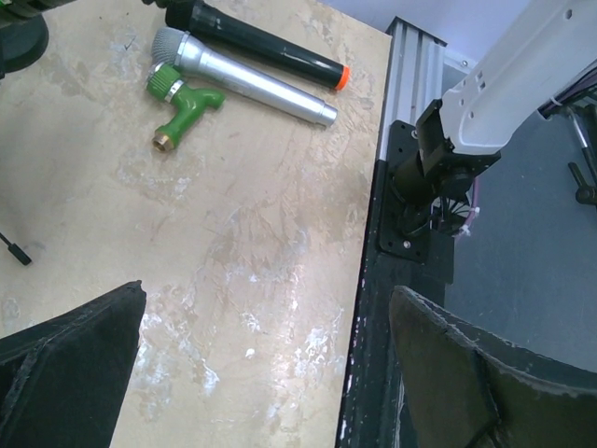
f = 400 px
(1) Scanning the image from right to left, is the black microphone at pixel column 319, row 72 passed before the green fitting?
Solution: yes
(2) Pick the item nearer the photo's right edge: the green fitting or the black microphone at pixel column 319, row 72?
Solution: the black microphone
